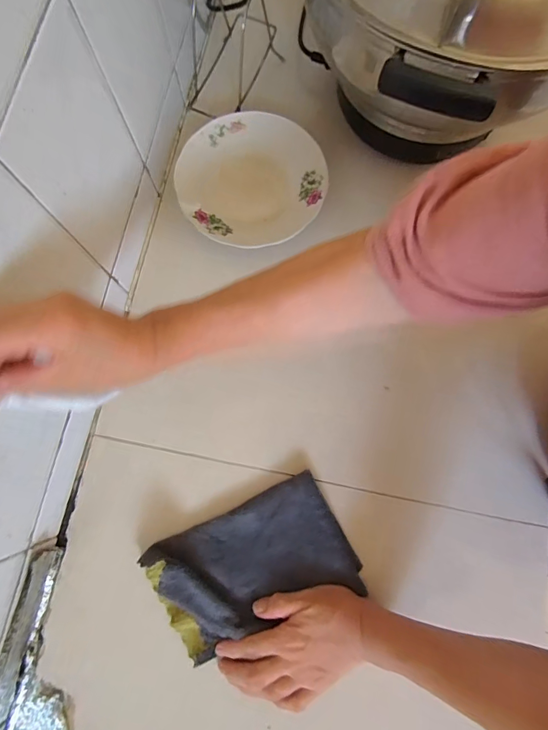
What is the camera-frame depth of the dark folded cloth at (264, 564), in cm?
43.1
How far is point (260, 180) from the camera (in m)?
0.512
